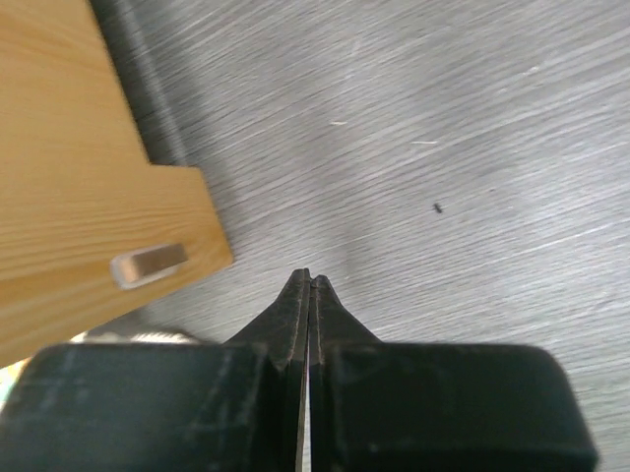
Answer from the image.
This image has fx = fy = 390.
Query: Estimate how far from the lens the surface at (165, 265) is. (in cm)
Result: 16.9
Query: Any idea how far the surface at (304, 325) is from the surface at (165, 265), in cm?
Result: 10.0
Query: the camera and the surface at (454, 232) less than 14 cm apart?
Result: no
